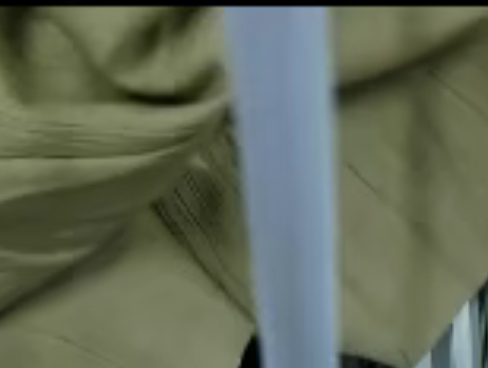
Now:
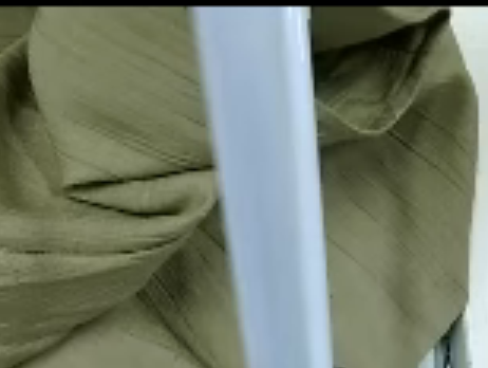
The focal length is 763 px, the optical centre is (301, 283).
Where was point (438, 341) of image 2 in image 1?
[475, 294]
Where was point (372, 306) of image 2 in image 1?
[409, 252]
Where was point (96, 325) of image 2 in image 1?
[131, 260]
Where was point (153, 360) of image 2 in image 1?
[187, 298]
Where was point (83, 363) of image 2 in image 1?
[118, 298]
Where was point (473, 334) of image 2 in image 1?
out of view
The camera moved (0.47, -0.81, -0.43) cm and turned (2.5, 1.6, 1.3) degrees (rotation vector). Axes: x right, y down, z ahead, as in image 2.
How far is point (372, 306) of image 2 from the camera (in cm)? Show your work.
Match in image 1: (409, 252)
Lens distortion: small
Without the rotation = (409, 252) rotated by (-2.5, -1.6, -1.3) degrees = (387, 283)
Parallax in y = 283 - 306 = -23 px
Pixels from centre = 283 - 283 = 0 px
Depth = (focal length * move down - pixels from centre * move ahead) / parallax = (763 * (-0.81) - 0 * (-0.43)) / (-23) = (-618.03 - 0) / (-23) = -618.03 / (-23) = 26.9 cm
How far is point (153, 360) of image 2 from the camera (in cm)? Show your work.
Match in image 1: (187, 298)
Lens distortion: small
Without the rotation = (187, 298) rotated by (-2.5, -1.6, -1.3) degrees = (166, 334)
Parallax in y = 334 - 360 = -26 px
Pixels from centre = 334 - 283 = 51 px
Depth = (focal length * move down - pixels from centre * move ahead) / parallax = (763 * (-0.81) - 51 * (-0.43)) / (-26) = (-618.03 - (-21.93)) / (-26) = -596.1 / (-26) = 22.9 cm
